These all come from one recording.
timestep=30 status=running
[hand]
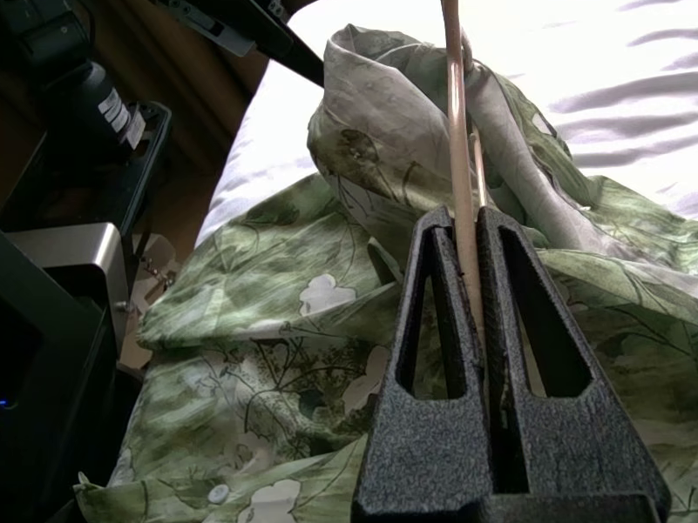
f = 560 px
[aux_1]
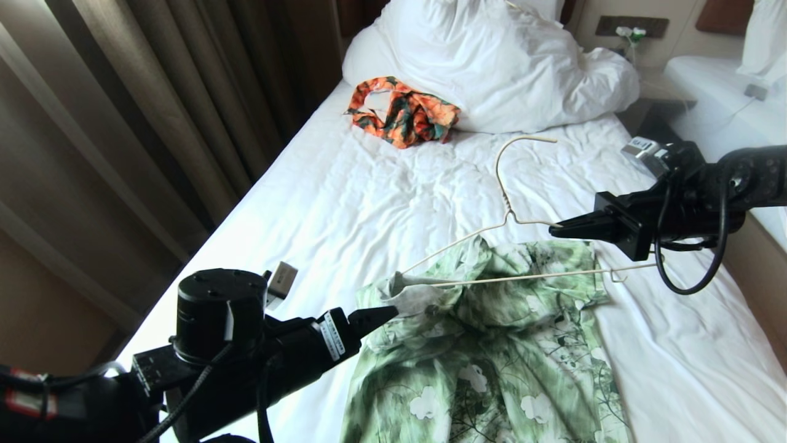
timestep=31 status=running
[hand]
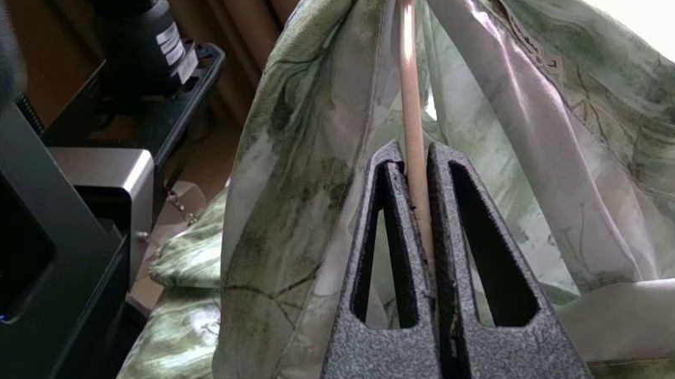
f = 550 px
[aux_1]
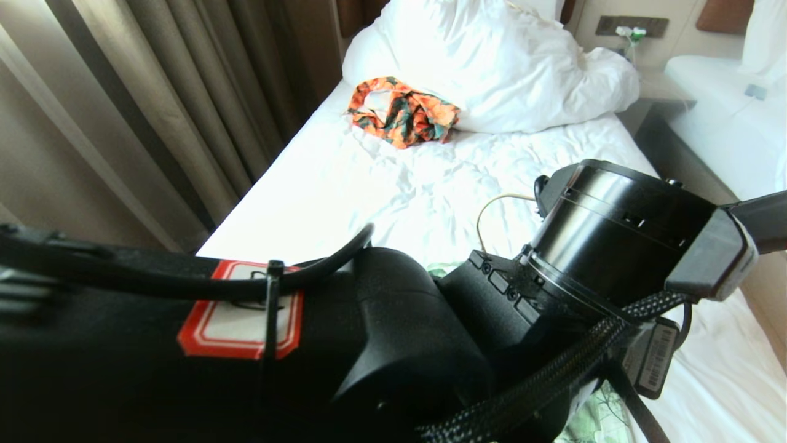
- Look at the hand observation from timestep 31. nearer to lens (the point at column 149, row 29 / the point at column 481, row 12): The point at column 481, row 12
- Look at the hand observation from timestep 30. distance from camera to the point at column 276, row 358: 0.402 meters
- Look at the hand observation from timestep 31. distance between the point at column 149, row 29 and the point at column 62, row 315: 0.324 meters
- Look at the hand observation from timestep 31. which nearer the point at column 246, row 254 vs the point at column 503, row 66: The point at column 503, row 66
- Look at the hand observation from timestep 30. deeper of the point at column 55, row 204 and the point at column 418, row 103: The point at column 55, row 204
